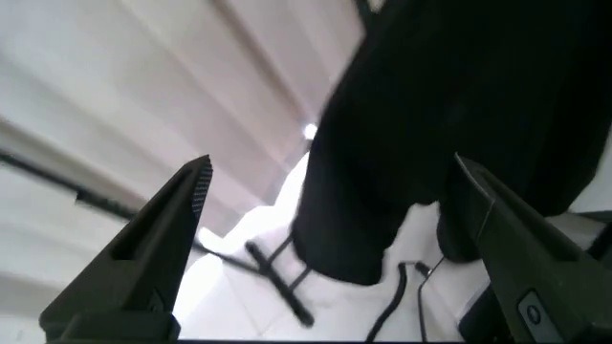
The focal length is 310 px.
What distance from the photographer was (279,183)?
1304mm

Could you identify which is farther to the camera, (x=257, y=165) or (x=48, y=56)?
(x=257, y=165)

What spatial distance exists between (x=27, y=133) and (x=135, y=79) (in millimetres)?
283

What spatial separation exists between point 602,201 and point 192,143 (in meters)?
1.202

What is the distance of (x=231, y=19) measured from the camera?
87.3 cm

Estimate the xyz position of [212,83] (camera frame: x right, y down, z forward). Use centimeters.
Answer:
(-27.3, -27.6, 93.9)

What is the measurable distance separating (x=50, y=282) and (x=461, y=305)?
1.247m

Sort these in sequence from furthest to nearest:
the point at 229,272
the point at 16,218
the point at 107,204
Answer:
the point at 229,272
the point at 16,218
the point at 107,204

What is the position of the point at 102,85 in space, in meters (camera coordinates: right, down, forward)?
(-0.507, -0.226, 0.779)

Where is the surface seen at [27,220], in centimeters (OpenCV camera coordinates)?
(-78.6, 13.1, 87.7)

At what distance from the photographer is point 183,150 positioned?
100.2 cm

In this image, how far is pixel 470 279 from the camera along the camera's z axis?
25.98 inches

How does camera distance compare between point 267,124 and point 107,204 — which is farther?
point 267,124

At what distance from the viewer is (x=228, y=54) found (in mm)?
919

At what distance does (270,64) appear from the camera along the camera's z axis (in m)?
1.014

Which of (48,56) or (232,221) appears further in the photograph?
(232,221)

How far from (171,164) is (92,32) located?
426mm

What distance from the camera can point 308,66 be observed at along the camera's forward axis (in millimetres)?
1087

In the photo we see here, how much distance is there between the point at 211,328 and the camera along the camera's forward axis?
1094 millimetres

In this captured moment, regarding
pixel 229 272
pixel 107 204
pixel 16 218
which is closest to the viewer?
pixel 107 204

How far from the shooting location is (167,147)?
0.970 metres

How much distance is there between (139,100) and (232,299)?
0.734 m

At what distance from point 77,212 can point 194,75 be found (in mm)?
548
